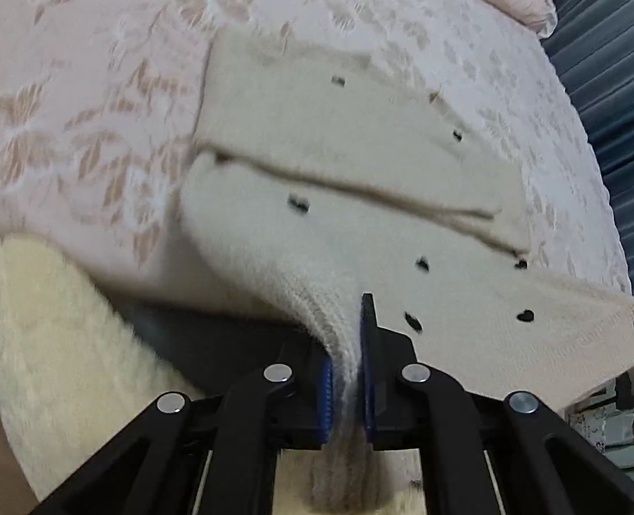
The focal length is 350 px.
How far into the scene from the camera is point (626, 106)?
1122 millimetres

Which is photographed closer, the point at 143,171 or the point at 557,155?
the point at 143,171

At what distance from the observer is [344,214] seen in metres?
0.343

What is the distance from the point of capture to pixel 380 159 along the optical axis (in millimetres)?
399

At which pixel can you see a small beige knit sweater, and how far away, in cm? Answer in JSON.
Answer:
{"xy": [348, 163], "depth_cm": 37.3}

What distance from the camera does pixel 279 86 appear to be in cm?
37.1

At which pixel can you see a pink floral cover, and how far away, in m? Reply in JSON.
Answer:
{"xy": [93, 73], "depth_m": 0.273}

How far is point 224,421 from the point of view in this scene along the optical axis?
2.67 inches

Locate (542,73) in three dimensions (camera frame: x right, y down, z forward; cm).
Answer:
(86.7, -69.4, 100.7)

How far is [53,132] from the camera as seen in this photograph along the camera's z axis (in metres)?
0.242

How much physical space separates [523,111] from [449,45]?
11.04 inches

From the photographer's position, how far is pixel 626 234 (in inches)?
46.17

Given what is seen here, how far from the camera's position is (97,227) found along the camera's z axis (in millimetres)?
253

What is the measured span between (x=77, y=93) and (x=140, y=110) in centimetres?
7.5

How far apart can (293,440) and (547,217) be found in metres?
0.728

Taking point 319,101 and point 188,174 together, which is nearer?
point 188,174

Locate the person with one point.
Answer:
[64,356]

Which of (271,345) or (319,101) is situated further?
(319,101)

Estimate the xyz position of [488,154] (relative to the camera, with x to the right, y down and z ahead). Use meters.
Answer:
(0.294, -0.173, 0.532)

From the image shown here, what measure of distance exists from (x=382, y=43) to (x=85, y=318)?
0.594 metres
